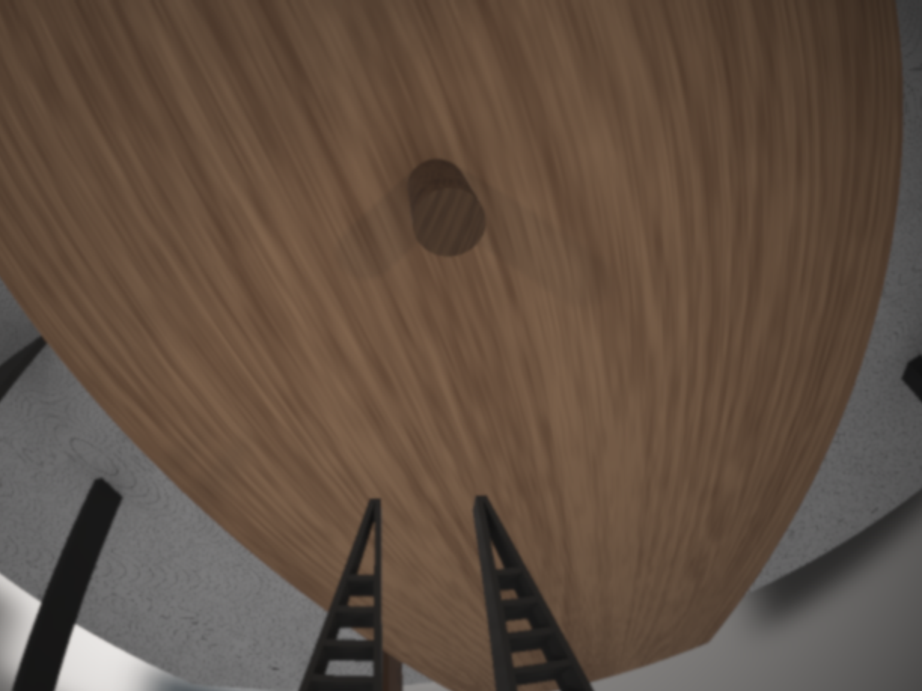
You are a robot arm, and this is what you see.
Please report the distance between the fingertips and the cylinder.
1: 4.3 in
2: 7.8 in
1
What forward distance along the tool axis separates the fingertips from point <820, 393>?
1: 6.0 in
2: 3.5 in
1
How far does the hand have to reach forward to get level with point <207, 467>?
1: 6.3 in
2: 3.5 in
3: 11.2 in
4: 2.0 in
1
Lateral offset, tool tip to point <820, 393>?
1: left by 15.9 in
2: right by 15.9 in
2
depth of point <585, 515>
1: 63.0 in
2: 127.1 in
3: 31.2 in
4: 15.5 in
4
